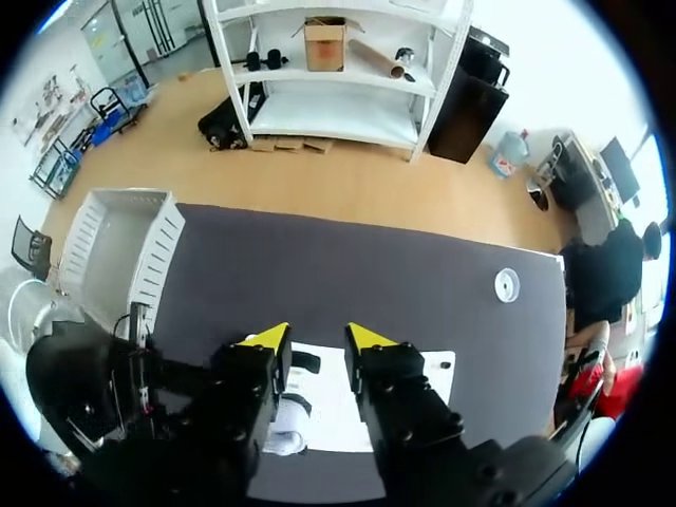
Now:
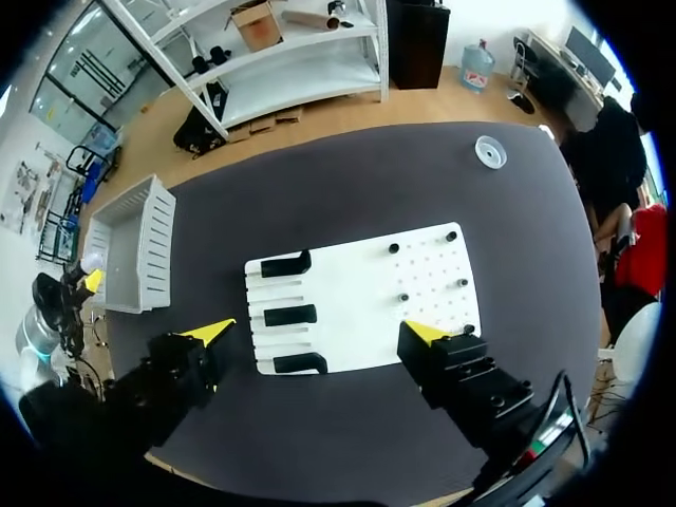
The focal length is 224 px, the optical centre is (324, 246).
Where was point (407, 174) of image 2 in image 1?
[428, 294]
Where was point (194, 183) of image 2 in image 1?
[209, 212]
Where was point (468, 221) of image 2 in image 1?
[464, 352]
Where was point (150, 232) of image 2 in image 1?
[150, 258]
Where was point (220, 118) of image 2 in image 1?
[250, 121]
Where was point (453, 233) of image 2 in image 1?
[447, 364]
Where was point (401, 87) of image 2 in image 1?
[433, 153]
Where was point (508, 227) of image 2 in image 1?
[494, 359]
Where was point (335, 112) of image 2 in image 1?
[362, 157]
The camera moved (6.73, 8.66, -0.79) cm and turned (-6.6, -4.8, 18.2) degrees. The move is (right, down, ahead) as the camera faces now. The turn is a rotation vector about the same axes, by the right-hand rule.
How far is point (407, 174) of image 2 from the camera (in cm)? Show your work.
In image 1: (428, 294)
Lens distortion: too large to triangulate
Depth by eye ≈ 29.6 cm
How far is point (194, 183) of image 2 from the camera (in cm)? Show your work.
In image 1: (209, 212)
Lens distortion: too large to triangulate
Depth by eye ≈ 37.2 cm
